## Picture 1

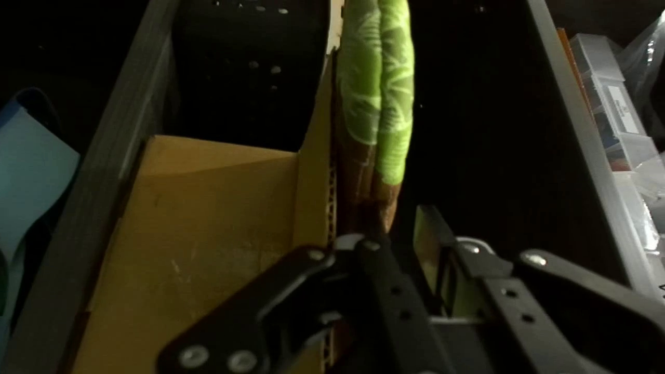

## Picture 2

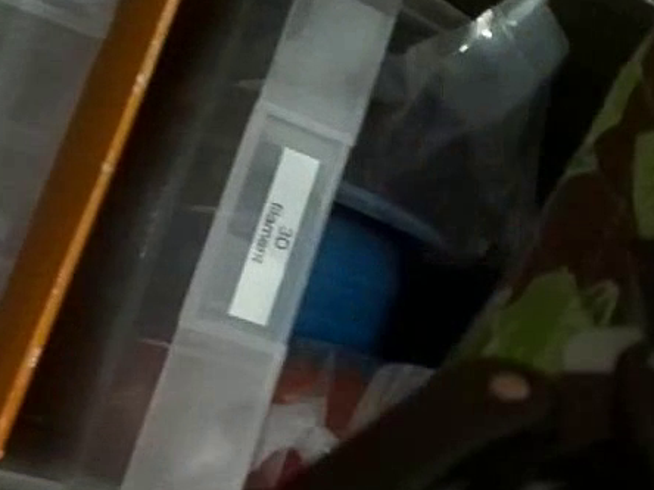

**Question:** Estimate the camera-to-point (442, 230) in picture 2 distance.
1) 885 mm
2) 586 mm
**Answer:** 2

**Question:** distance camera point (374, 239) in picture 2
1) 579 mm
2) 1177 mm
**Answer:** 1

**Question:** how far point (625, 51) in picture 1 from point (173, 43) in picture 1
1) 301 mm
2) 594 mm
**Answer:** 2

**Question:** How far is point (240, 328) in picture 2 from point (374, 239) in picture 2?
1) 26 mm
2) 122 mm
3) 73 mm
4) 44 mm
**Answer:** 2

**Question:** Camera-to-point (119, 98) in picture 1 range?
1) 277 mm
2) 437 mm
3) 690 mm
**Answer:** 1

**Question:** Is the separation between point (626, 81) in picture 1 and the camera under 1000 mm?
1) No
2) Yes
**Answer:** 2

